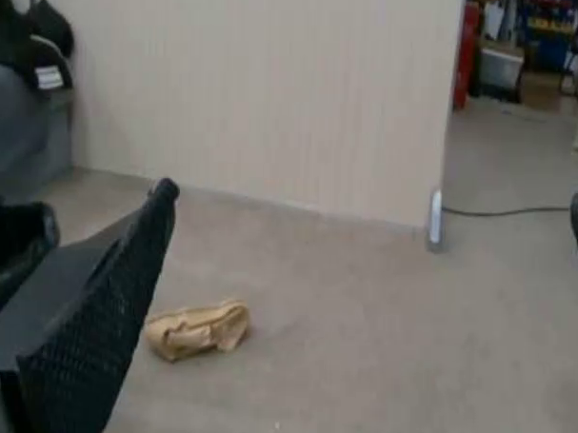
- How much distance separates the camera from the paper bag? (Unit: centimetres)
= 83.8
- Could you tell me how long the paper bag is in the real world? (Unit: centimetres)
= 18.6
